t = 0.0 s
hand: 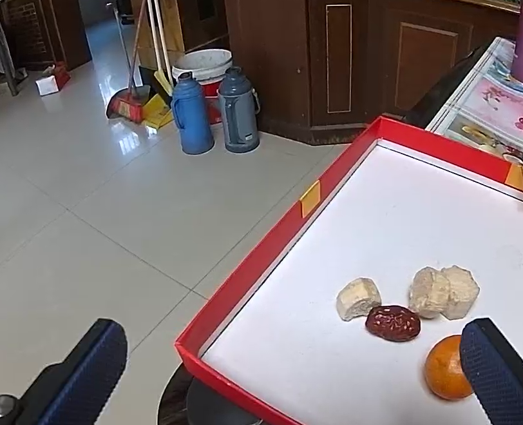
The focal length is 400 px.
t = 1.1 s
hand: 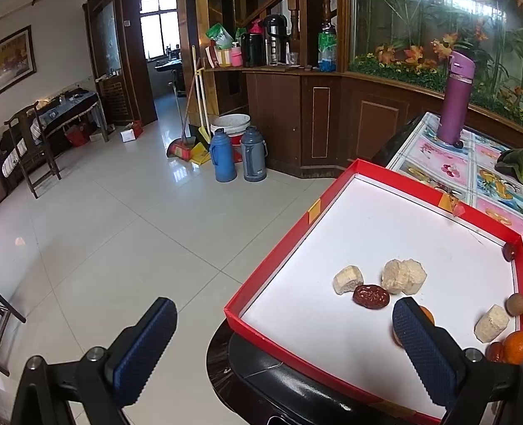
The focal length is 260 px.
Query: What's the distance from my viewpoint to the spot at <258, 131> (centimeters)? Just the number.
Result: 172.4
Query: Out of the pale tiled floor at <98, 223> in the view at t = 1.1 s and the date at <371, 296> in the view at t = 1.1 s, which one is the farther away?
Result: pale tiled floor
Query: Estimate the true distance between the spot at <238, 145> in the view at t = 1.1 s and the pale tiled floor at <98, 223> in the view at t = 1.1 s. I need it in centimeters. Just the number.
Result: 112.3
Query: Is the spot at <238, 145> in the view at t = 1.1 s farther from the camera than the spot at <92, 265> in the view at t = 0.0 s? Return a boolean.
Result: true
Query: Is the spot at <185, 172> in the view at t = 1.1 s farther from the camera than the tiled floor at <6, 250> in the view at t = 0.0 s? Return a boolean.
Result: true
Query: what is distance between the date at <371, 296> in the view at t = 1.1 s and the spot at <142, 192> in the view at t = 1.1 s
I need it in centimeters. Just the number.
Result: 188.7
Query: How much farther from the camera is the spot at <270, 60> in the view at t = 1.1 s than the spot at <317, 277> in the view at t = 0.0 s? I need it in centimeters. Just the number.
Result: 128.2
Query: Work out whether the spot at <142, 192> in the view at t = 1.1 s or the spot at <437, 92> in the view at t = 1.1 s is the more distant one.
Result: spot at <142, 192> in the view at t = 1.1 s
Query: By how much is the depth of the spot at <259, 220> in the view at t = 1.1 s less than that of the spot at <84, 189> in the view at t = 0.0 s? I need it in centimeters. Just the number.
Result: 22.0
